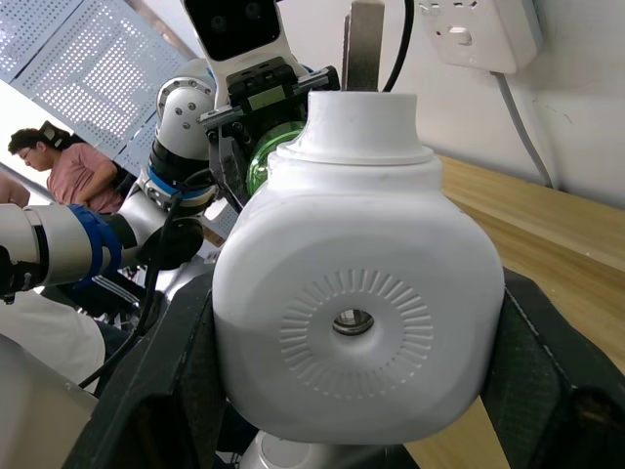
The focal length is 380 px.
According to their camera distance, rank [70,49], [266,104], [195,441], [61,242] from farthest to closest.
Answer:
[70,49], [61,242], [266,104], [195,441]

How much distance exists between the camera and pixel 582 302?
32.3cm

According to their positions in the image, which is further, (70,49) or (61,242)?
(70,49)

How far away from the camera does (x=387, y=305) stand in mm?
73

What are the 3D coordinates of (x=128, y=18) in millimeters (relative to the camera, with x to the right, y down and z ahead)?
(-573, -670, 1179)

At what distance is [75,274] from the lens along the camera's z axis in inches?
12.56

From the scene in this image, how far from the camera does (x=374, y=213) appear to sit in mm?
68

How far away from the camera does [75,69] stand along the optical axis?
45.10 inches

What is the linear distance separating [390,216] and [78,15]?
1.407 metres

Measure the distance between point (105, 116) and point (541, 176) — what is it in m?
1.254

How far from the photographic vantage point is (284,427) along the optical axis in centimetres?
8.1

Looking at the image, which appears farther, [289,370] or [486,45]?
[486,45]

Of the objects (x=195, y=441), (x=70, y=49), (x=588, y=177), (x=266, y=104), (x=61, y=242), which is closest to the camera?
(x=195, y=441)

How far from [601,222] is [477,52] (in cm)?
19.6

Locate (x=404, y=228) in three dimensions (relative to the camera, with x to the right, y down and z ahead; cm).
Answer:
(1.6, -0.1, 6.8)

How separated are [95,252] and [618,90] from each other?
456mm

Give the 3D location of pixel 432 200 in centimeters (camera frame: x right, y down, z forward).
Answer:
(2.3, -0.6, 7.2)

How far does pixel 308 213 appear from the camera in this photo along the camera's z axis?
68mm

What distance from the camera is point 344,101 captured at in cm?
7.0

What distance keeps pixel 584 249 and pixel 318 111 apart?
37.4cm

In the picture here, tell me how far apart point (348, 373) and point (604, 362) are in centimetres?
4.4

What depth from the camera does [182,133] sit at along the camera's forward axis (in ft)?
0.979

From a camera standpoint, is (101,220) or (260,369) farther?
(101,220)
